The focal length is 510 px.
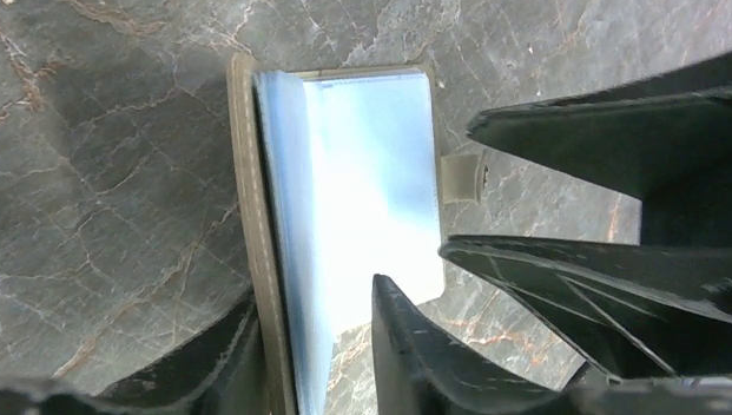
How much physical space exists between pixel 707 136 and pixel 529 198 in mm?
122

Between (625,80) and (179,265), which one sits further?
(625,80)

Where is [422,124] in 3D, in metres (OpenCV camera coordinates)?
(0.023, -0.034, 0.214)

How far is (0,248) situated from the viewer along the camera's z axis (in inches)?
5.05

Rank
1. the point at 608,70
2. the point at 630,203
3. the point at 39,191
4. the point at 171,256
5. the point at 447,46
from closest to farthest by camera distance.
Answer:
the point at 39,191
the point at 171,256
the point at 447,46
the point at 608,70
the point at 630,203

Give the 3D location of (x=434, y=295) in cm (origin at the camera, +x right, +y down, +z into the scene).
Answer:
(3.1, 4.0, 23.5)

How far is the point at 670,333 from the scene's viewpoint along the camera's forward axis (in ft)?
0.534

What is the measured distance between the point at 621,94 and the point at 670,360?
8.5cm

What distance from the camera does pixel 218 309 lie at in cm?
17.2

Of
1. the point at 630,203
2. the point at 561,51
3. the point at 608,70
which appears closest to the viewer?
the point at 561,51

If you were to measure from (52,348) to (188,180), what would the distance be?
0.063 metres

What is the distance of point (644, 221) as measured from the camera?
205 millimetres

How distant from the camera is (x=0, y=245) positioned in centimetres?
12.8

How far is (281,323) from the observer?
111 mm

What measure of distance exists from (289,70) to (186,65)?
0.124ft

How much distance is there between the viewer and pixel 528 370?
311mm

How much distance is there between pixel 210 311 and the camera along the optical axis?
17.0 centimetres

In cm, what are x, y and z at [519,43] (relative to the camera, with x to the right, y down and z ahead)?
(7.7, -8.4, 26.7)

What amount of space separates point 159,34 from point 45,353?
99 millimetres

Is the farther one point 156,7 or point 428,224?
point 428,224

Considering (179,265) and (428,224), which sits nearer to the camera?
(179,265)

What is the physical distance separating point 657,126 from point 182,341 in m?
0.171

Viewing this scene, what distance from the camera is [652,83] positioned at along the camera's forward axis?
6.69 inches
